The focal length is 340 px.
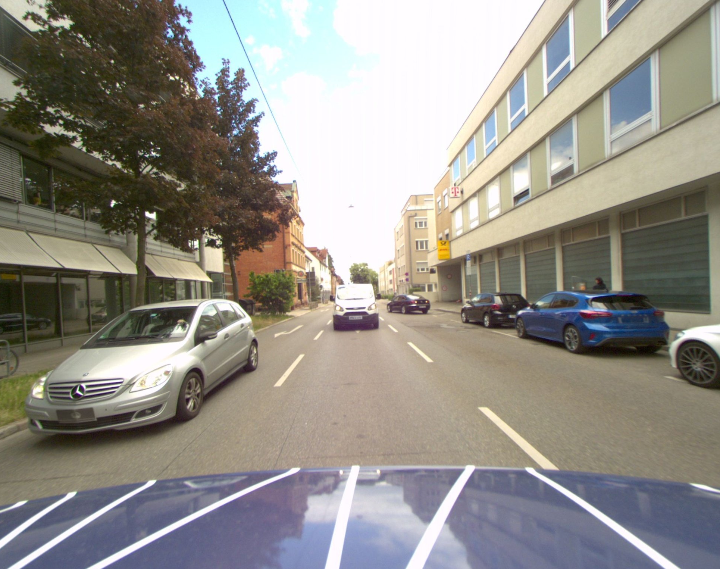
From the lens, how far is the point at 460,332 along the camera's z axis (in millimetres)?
13270

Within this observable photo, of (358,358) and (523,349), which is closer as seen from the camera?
(358,358)

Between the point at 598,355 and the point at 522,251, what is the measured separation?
11970 millimetres

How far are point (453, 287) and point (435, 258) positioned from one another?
497cm

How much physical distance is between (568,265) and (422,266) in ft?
92.4

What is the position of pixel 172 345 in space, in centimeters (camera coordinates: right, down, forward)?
(-286, 94, 510)

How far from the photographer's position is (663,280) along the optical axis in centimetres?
1055

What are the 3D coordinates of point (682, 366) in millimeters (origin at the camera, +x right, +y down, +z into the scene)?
(4838, 1236, 5115)

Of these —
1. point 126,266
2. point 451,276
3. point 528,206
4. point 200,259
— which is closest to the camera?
point 126,266

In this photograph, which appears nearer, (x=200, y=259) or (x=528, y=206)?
(x=528, y=206)

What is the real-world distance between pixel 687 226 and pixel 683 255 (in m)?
0.79

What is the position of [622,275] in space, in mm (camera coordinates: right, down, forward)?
(9214, -279, 12080)

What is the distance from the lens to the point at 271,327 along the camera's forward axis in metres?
17.9

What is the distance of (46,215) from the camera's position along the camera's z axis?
11.9 metres

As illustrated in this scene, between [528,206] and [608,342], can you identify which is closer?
[608,342]

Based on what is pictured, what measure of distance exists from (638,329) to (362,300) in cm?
932

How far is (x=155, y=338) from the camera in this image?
6009 mm

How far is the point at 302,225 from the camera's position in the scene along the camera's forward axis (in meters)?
45.0

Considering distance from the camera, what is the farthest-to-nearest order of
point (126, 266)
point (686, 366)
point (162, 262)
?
point (162, 262)
point (126, 266)
point (686, 366)

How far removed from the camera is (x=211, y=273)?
27.4m

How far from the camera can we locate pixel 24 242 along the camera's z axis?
35.0 ft

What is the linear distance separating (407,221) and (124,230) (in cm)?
3568

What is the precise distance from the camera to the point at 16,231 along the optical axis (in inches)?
416
